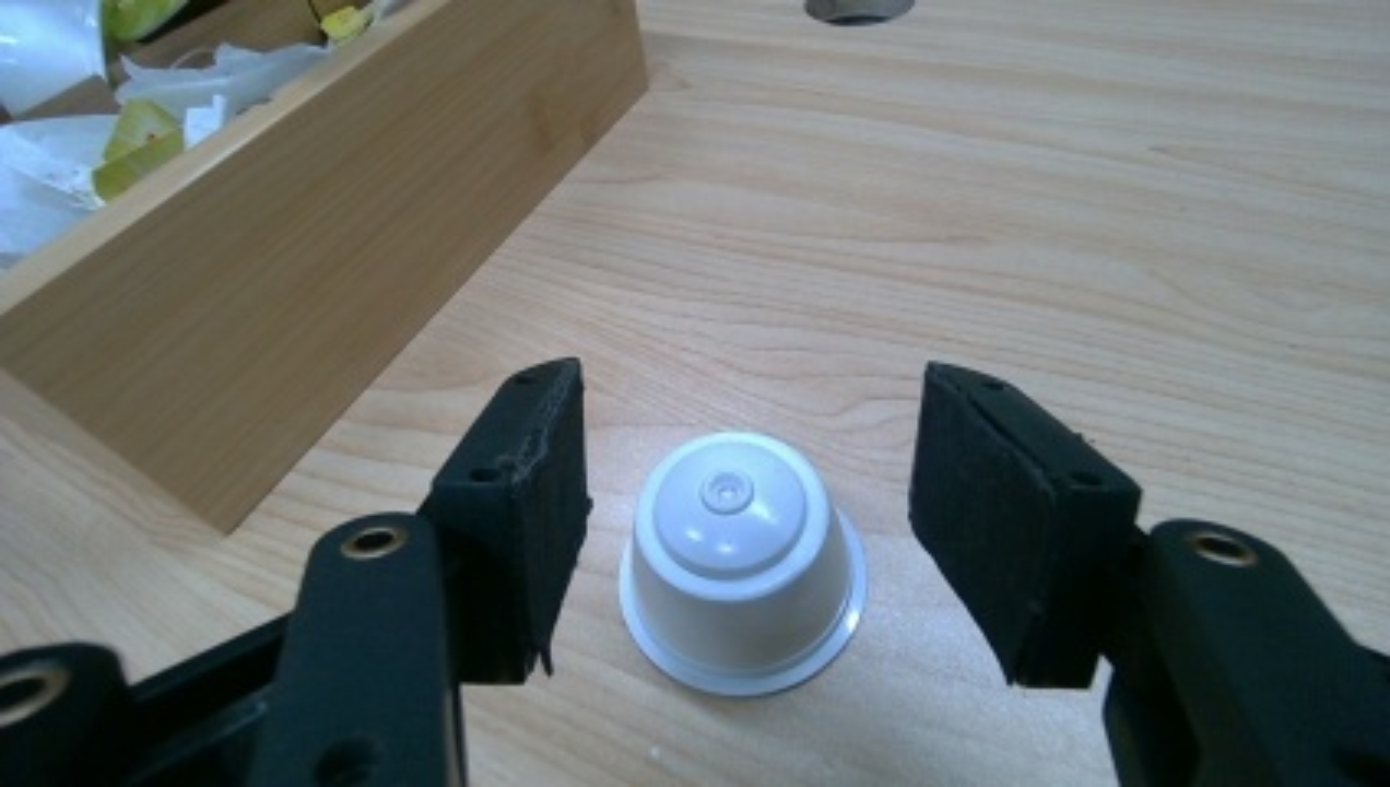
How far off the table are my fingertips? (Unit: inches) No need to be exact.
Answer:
about 2 inches
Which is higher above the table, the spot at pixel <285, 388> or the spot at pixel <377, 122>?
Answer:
the spot at pixel <377, 122>
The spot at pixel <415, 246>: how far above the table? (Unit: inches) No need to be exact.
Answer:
about 1 inch
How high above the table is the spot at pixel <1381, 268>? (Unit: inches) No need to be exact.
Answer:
about 0 inches
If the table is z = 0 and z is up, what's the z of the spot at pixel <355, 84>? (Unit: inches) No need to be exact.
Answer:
about 3 inches
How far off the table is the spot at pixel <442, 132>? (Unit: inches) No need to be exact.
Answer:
about 2 inches
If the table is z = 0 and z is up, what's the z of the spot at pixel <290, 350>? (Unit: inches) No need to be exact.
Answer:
about 1 inch
